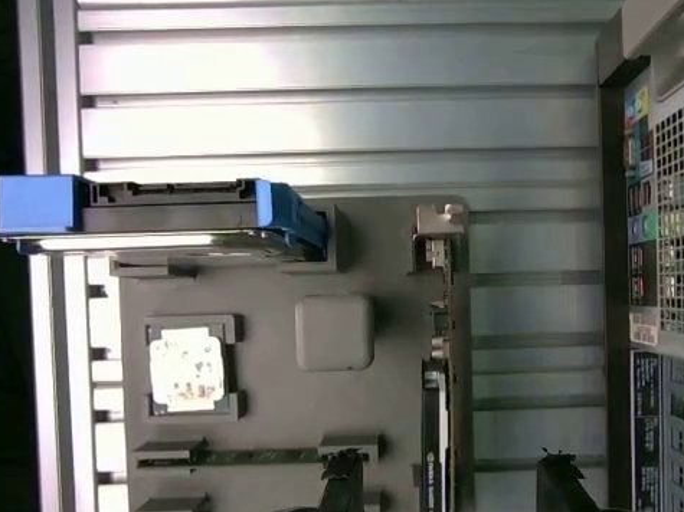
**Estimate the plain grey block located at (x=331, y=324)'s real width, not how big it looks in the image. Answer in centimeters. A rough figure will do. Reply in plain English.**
The true width of the plain grey block located at (x=331, y=324) is 3 cm.

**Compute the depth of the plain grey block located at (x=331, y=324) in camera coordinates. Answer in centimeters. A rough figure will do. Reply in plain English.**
Along the camera's viewing axis, the plain grey block located at (x=331, y=324) is 21 cm out.

